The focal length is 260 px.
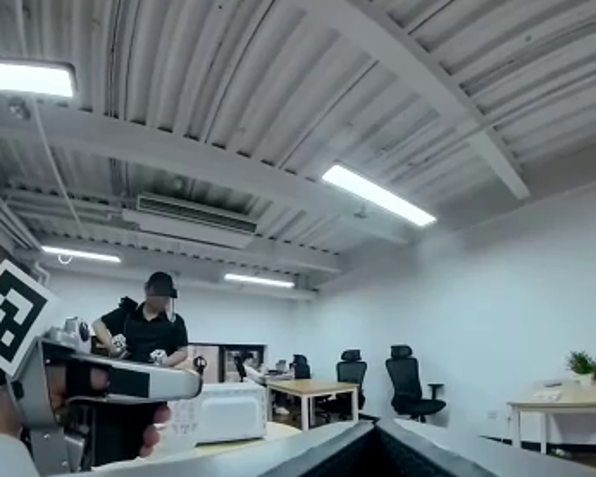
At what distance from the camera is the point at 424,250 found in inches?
131.20

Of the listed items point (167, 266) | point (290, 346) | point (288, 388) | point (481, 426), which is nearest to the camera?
point (481, 426)

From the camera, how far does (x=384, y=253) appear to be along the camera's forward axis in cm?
402.6

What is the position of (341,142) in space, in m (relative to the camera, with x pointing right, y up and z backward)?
(0.380, 0.918, -2.451)

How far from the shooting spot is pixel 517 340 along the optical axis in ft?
6.18

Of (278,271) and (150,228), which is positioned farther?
(278,271)

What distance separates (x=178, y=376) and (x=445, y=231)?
11.418 feet

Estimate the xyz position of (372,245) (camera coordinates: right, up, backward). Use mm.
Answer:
(1255, -95, -4332)

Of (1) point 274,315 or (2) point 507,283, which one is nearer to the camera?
(2) point 507,283

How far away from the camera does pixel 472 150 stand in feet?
7.23

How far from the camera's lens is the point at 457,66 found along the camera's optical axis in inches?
59.99

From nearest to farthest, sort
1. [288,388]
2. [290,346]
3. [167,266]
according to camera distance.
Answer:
[288,388]
[167,266]
[290,346]

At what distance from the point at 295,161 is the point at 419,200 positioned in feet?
5.37

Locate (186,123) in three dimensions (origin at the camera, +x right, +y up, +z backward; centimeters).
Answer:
(-99.3, 101.4, -231.6)

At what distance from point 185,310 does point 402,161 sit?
453.3 cm

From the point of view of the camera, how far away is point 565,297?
1.57m

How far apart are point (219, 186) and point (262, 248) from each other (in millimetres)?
1469

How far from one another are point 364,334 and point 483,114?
3.55 m

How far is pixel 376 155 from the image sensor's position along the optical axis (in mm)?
2549

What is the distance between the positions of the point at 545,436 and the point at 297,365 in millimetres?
3401

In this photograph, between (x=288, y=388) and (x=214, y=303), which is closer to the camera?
(x=288, y=388)

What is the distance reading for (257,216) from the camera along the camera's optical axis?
12.652 ft

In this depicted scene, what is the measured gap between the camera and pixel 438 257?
10.149ft
